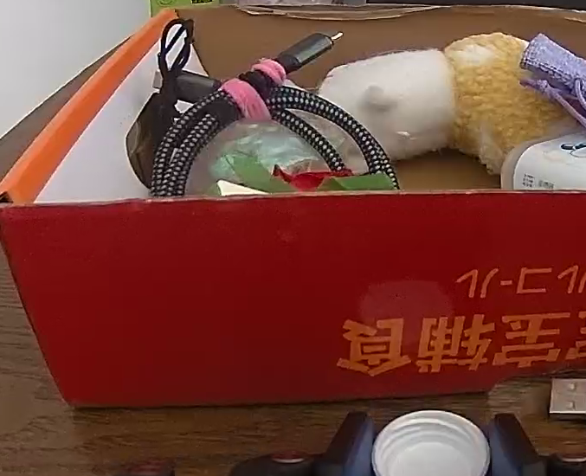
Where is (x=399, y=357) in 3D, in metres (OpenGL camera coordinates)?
(0.028, -0.032, -0.172)

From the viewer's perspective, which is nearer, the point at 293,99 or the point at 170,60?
the point at 293,99

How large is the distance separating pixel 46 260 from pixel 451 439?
10.6 centimetres

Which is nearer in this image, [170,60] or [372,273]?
[372,273]

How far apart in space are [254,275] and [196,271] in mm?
14

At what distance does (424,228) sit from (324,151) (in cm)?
10.6

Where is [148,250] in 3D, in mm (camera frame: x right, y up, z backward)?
(-35, -3, -153)

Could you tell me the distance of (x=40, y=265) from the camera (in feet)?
0.512

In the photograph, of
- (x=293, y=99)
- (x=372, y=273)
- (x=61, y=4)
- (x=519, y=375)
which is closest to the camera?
(x=372, y=273)

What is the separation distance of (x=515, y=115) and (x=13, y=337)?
22.4 cm

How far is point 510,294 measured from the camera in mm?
158

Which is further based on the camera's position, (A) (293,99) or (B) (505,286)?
(A) (293,99)

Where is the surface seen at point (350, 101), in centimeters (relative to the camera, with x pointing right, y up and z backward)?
(2.5, 6.2, -29.0)

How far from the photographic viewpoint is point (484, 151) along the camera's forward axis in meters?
0.285

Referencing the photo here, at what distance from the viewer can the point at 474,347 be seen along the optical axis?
0.170 m

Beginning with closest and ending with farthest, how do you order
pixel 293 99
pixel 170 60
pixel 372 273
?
pixel 372 273 → pixel 293 99 → pixel 170 60

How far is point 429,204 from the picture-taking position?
0.144 meters

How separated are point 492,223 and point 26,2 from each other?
0.777 metres

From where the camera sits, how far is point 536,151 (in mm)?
227

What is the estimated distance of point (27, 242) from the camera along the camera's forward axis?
0.501 ft

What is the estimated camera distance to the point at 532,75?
0.227 metres

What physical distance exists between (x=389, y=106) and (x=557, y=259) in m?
0.152

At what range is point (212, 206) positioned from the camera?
0.145 m
